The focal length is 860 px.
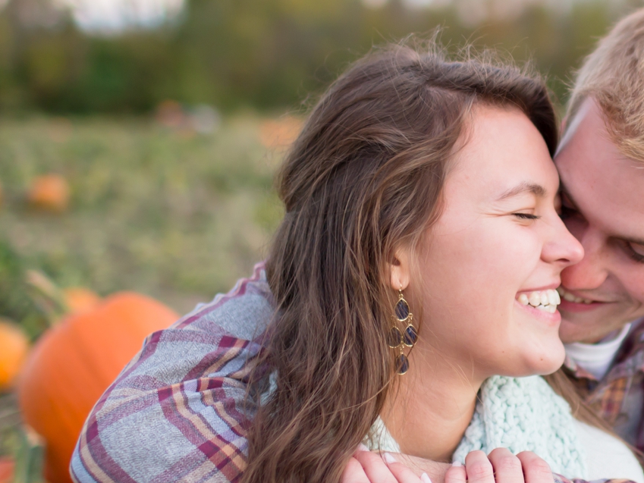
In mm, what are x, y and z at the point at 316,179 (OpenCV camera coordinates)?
(-4, -113, 1609)

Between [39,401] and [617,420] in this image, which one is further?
[39,401]

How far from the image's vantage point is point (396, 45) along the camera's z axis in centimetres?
183

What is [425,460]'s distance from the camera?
57.9 inches

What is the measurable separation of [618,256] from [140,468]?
39.8 inches

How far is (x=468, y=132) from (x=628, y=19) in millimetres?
671

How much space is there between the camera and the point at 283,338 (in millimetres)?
1526

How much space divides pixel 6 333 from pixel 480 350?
2795 mm

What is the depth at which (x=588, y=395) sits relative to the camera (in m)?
1.92

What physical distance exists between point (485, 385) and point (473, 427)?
0.09 m

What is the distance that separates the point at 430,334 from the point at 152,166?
8.27 metres

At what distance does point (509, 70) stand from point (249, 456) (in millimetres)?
909

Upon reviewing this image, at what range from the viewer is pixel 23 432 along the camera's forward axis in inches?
100

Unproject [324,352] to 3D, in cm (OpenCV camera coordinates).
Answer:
(1, 19, 146)

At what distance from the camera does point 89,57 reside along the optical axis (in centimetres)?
2433

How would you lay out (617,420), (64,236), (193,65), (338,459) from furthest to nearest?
(193,65), (64,236), (617,420), (338,459)

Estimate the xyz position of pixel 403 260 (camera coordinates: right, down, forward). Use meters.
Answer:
(0.14, 0.03, 1.51)

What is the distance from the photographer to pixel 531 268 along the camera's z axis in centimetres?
150

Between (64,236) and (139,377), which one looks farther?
(64,236)

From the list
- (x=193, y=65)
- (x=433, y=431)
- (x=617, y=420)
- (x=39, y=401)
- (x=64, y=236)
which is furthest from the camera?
(x=193, y=65)

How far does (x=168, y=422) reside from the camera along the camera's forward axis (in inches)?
55.5

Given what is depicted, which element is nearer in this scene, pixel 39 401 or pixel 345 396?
pixel 345 396

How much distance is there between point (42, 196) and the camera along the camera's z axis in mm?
7198
